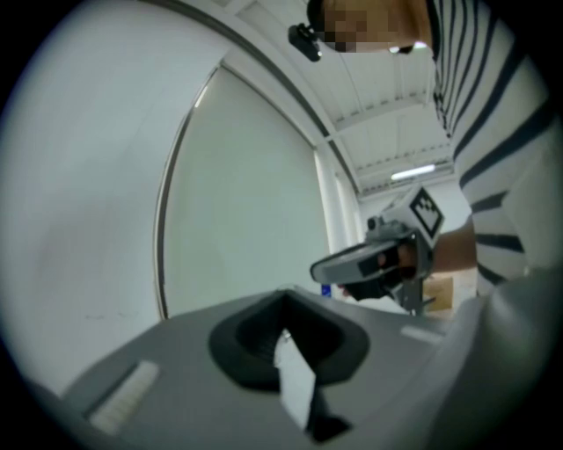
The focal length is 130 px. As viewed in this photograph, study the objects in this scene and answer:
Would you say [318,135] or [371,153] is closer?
[318,135]

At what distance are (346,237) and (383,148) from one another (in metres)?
2.284

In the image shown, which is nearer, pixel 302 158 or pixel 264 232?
pixel 264 232

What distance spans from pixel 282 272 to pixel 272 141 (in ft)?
3.124

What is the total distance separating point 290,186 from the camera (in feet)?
3.290

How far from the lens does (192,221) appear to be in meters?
0.401

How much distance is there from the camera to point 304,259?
3.098 ft

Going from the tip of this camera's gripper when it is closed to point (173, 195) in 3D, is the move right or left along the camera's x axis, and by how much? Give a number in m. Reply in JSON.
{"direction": "left", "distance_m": 0.365}

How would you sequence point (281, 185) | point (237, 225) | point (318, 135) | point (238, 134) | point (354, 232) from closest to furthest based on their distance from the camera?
point (237, 225), point (238, 134), point (281, 185), point (318, 135), point (354, 232)

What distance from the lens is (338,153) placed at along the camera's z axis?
2256mm

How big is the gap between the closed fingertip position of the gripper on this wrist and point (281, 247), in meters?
0.658

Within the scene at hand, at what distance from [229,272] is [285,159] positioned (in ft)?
3.085

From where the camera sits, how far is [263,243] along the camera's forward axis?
0.653 meters

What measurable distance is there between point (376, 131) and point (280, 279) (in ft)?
8.846

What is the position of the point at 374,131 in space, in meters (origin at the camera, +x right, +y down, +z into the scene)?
(1.568, -1.594, 1.721)

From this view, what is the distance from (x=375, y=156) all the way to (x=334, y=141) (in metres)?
1.372

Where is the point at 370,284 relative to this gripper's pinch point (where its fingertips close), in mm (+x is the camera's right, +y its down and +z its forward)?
(126, 37, 59)

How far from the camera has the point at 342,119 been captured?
5.154ft

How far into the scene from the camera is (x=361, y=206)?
4.013 meters

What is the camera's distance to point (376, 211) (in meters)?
3.712

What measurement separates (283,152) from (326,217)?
2.978ft

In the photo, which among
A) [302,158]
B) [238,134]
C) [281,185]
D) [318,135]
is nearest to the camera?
[238,134]

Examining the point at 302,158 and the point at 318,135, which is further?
the point at 318,135

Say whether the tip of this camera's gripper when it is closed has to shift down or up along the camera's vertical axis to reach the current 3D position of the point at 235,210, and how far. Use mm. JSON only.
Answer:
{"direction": "up", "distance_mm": 114}

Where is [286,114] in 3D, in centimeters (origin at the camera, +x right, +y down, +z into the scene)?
(4.4, -120.2, 120.7)

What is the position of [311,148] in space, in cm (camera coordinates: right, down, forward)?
(42.6, -109.4, 174.6)

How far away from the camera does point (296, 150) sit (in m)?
1.273
